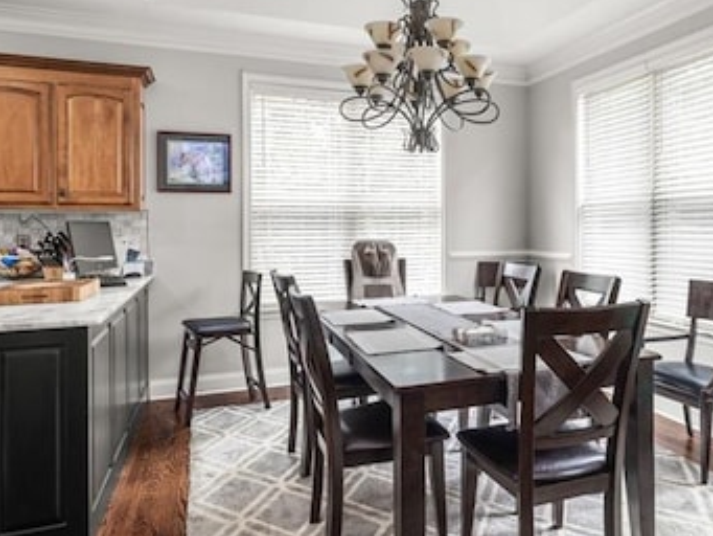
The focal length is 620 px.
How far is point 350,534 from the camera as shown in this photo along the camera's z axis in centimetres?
264

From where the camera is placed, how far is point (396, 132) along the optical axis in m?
5.24

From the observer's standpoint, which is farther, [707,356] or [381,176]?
[381,176]

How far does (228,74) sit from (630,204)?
3.13 meters

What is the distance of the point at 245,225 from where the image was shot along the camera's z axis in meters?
4.92

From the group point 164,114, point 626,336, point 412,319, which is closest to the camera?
point 626,336

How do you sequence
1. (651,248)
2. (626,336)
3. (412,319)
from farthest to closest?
(651,248), (412,319), (626,336)

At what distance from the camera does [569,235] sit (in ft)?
16.1

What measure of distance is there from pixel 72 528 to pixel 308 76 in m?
3.52

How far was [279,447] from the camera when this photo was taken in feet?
12.2

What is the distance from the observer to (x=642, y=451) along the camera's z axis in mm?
2230

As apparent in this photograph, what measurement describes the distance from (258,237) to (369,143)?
1.18 metres

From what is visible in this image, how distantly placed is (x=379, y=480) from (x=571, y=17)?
128 inches

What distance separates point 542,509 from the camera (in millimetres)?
2707

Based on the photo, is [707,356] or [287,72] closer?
[707,356]

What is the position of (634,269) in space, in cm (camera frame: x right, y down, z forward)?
(198, 1, 417)

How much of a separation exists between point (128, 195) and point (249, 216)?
871 mm

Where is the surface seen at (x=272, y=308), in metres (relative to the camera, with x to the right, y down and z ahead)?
(-0.61, 0.31, 4.96)

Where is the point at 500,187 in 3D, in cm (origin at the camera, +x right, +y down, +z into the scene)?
(132, -73, 548)

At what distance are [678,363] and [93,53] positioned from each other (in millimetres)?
4340

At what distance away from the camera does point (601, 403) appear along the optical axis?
1972 mm

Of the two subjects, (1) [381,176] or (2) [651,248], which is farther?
(1) [381,176]

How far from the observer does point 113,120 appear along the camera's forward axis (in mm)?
4377
